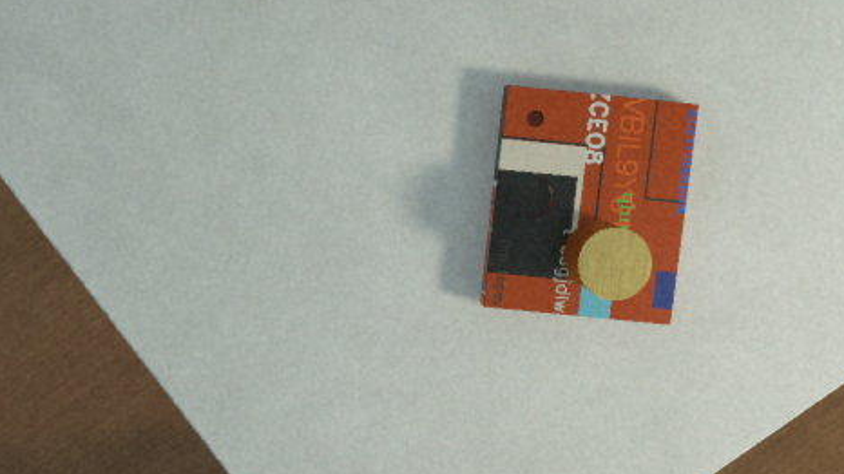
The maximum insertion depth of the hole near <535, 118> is 0.2 inches.
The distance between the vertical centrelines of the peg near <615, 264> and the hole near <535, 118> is 3.2 inches.
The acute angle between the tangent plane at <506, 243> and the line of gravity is 90 degrees.
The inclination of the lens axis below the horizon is 82 degrees.
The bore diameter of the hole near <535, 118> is 0.4 inches.
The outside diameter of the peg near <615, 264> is 1.5 inches.
